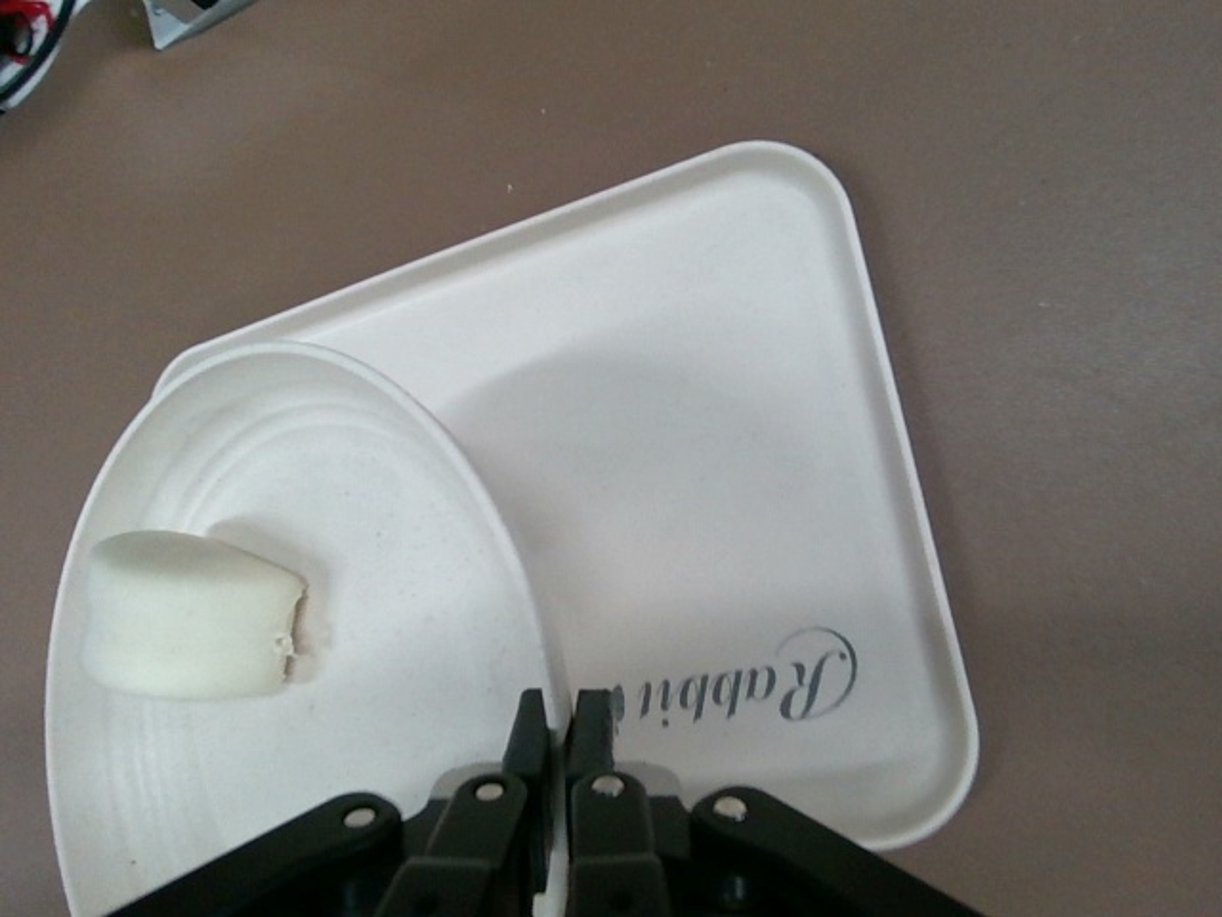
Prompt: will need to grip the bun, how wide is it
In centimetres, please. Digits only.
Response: 5.1

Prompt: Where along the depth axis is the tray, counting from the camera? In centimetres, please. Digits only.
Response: 24.1

